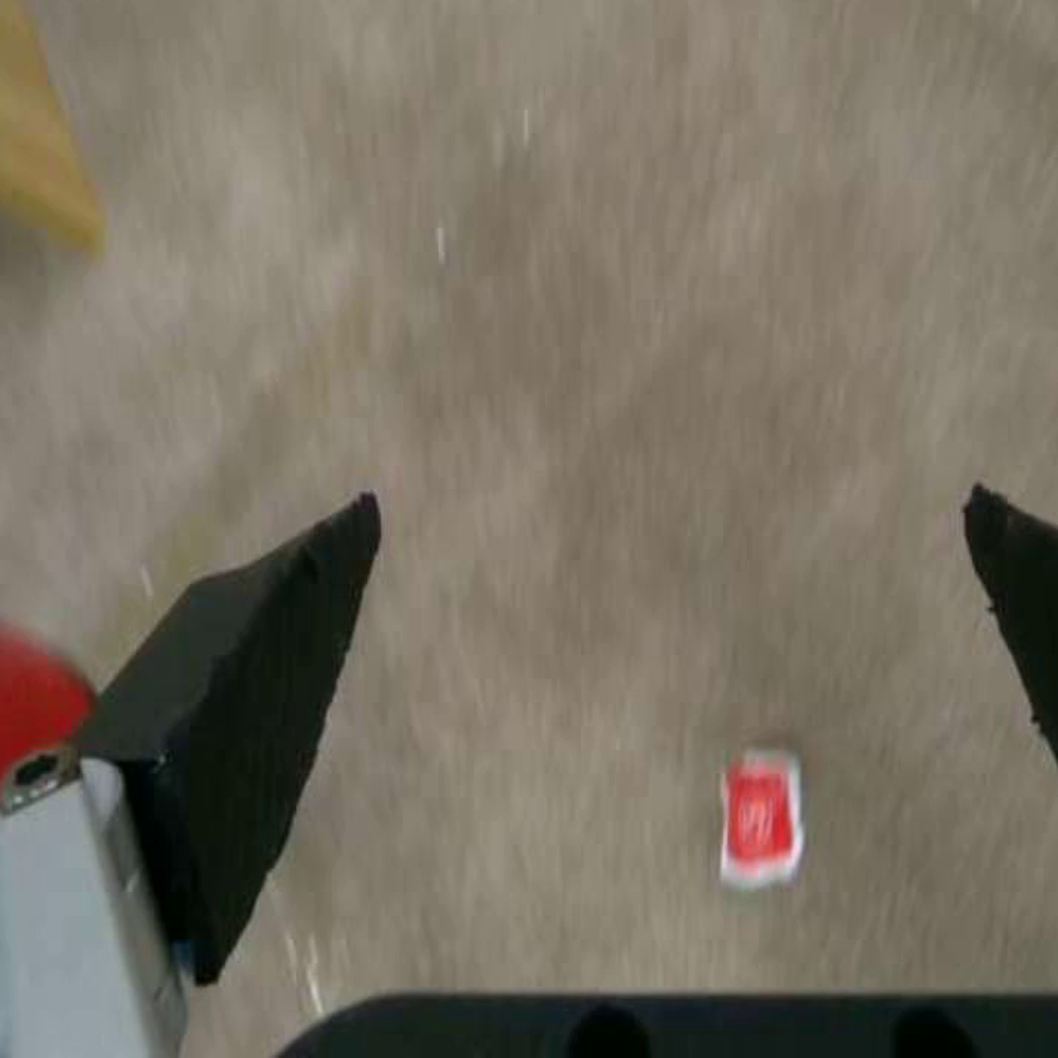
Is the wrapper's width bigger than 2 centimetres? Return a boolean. true
